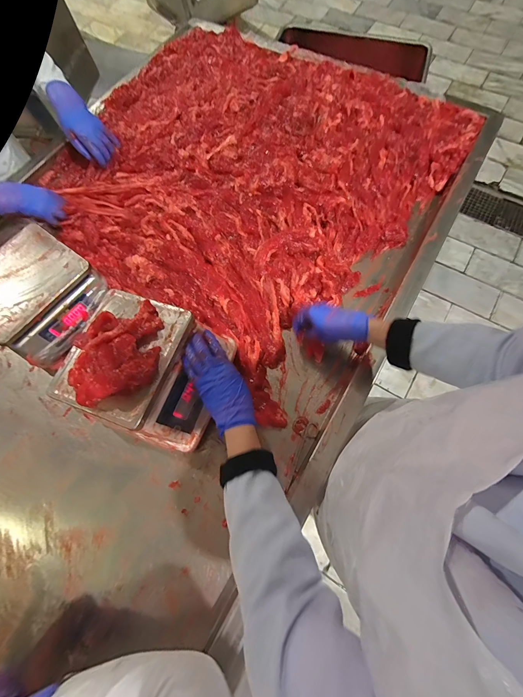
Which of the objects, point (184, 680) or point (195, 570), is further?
point (195, 570)

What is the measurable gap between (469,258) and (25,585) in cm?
205.9

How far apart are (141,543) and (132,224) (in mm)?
665

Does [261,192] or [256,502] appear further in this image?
[261,192]

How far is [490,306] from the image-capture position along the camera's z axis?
4.787ft

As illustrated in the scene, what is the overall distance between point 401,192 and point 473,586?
0.806 meters

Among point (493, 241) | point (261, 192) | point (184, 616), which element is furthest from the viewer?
point (493, 241)

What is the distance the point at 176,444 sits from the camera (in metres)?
0.497

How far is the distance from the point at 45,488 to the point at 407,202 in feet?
3.270

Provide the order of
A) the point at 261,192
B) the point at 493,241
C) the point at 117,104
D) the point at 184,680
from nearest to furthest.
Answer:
the point at 184,680
the point at 261,192
the point at 117,104
the point at 493,241

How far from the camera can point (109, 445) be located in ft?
1.864

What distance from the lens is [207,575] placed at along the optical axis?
0.482 metres

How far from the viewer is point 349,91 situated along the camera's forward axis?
2.513 ft

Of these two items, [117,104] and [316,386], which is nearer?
[316,386]

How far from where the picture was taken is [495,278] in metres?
1.499

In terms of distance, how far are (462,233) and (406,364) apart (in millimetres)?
1596

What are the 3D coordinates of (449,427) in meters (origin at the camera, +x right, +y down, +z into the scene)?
(0.156, 0.066, 0.240)

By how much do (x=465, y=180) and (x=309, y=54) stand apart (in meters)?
0.610

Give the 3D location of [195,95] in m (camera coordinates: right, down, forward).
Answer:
(-0.184, -0.706, 0.806)

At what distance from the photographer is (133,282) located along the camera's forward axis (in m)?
0.617

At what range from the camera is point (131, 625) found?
0.461 m

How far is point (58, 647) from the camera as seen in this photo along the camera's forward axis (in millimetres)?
454

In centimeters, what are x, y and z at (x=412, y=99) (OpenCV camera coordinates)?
(41.1, -67.7, 78.3)
